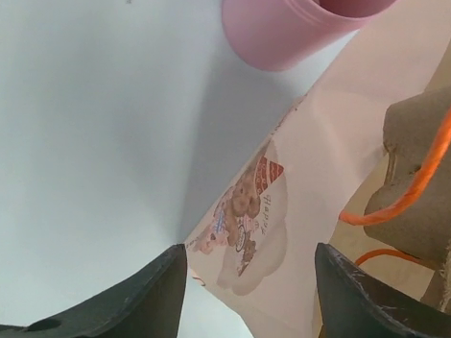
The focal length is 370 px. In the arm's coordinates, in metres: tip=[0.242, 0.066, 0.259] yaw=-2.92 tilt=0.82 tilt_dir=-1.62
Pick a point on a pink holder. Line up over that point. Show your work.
Pink holder: pixel (274, 25)
Where the gripper would land: (189, 201)
Error right in the picture: about 0.059 m
Error up in the picture: about 0.145 m
Picture right, in the arm's axes = (cos(yaw), sin(yaw)) = (cos(-2.92), sin(-2.92)) = (-0.976, -0.220)
Picture up, in the arm's axes = (-sin(yaw), cos(yaw)) = (0.220, -0.976)
Move = error right * picture right + error up * picture up = 0.059 * (-0.976, -0.220) + 0.145 * (0.220, -0.976) = (-0.026, -0.154) m
Goal = tip + move = (0.242, 0.066) + (-0.026, -0.154) = (0.216, -0.088) m
Length of the move = sqrt((-0.026)^2 + (-0.154)^2) = 0.156 m
Lined up before moving (within 0.02 m)? 0.156 >= 0.02, so no
